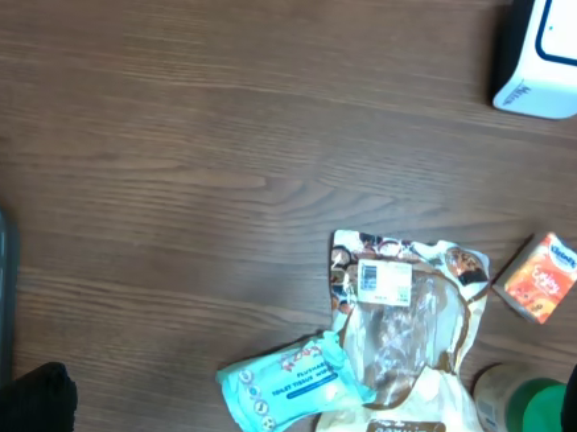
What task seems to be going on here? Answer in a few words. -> Picking up or sorting tabletop items
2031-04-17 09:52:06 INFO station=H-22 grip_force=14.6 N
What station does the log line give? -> H-22
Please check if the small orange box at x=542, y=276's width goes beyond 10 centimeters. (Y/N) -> N
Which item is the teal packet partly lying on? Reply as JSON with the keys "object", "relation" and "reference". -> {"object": "teal packet", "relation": "partly on", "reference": "brown and white pouch"}
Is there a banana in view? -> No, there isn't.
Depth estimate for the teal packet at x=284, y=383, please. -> 37.4 centimeters
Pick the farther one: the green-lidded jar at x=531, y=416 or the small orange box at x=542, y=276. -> the small orange box
